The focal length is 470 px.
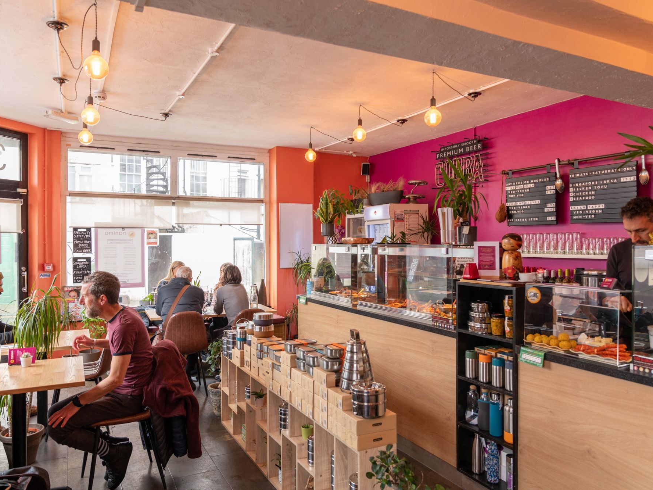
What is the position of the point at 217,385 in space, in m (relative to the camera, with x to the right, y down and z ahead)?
(-1.12, 1.45, 4.85)

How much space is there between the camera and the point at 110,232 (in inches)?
270

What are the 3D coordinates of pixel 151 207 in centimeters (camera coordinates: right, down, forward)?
(-264, -57, 707)

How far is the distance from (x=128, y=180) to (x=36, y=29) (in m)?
3.74

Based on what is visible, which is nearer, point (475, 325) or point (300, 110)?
point (475, 325)

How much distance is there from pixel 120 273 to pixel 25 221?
141cm

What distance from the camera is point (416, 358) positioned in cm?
360

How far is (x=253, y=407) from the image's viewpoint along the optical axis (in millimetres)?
3719

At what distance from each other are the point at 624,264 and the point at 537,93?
214cm

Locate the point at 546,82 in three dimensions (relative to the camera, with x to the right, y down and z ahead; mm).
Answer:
(1430, -1059, 3093)

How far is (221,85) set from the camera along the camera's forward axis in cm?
460

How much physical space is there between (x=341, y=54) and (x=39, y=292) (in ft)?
16.7

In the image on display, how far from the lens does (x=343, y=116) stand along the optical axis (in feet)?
19.0

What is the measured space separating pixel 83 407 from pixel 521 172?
5085 mm

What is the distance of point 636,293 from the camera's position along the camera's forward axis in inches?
91.1

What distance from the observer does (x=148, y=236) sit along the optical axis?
23.4 feet

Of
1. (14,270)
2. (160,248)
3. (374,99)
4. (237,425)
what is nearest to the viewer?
(237,425)

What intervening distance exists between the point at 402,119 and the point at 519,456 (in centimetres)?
415

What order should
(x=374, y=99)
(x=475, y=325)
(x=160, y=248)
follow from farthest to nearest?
(x=160, y=248) > (x=374, y=99) > (x=475, y=325)

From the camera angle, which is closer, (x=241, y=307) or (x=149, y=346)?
(x=149, y=346)

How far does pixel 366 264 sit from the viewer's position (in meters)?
4.41

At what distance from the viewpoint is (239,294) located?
5764 mm
